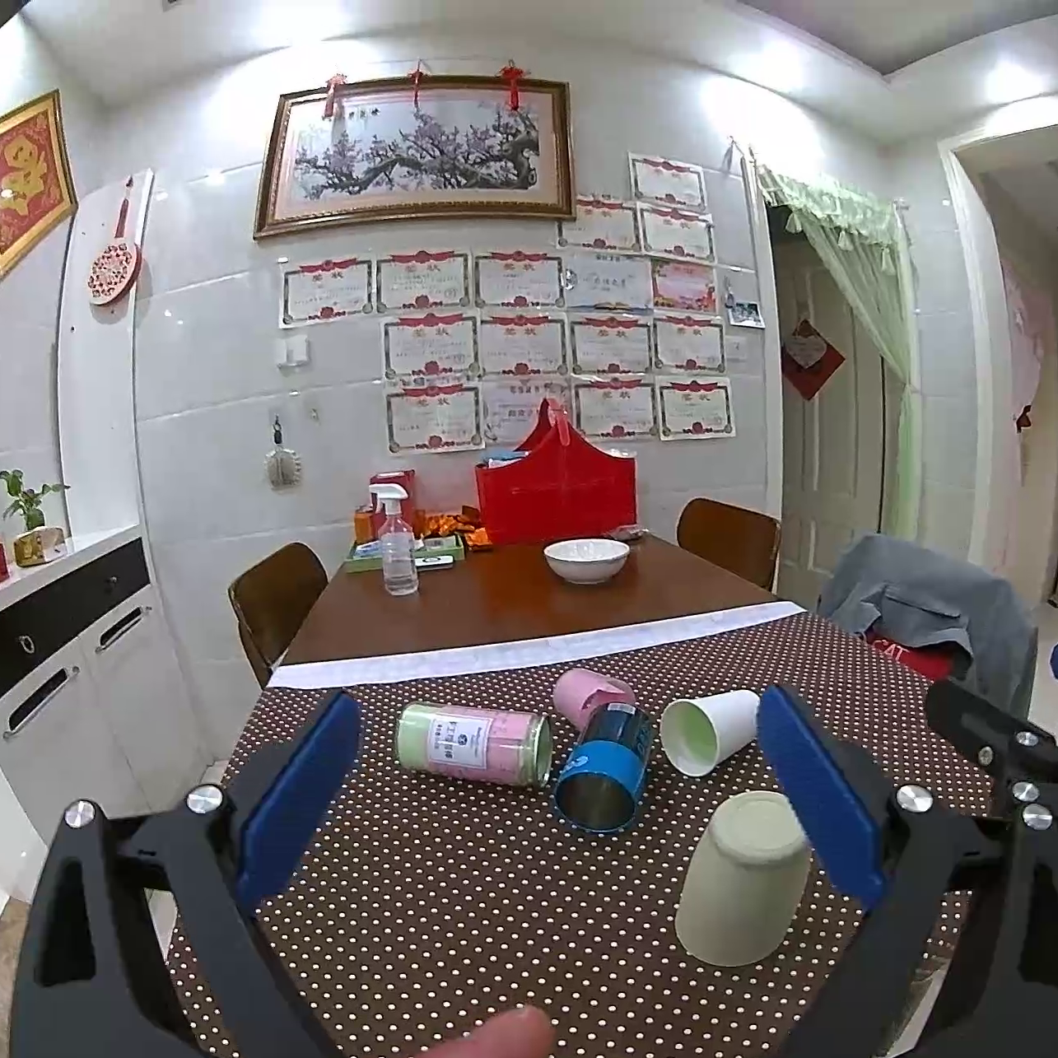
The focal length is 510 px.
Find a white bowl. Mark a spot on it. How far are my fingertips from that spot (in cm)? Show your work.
Where the fingertips would meet: at (554, 683), depth ~ 13.1 cm
White bowl: at (590, 566), depth ~ 96.1 cm
Forward = object depth - fingertip depth = 96.1 - 13.1 = 83.0 cm
Right of the fingertips ~ 6.6 cm
Down from the fingertips ~ -0.5 cm
Straight-line distance = sqrt(forward**2 + right**2 + down**2) = sqrt(83.0**2 + 6.6**2 + (-0.5)**2) = 83.3 cm
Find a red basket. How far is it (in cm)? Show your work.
Position in the image: (567, 492)
Opposite edges: (476, 479), (633, 460)
Apparent span = sqrt((633 - 476)**2 + (479 - 460)**2) = 158 px
Physical span ~ 42.8 cm
Distance = focal length * physical span / apparent span = 510 * 42.8 / 158 = 138.2 cm
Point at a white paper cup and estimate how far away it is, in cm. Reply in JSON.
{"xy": [746, 878], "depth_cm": 21.5}
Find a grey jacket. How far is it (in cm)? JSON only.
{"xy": [920, 596], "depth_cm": 76.6}
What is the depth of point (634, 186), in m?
1.36
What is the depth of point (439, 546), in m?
1.26
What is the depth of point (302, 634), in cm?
78.2
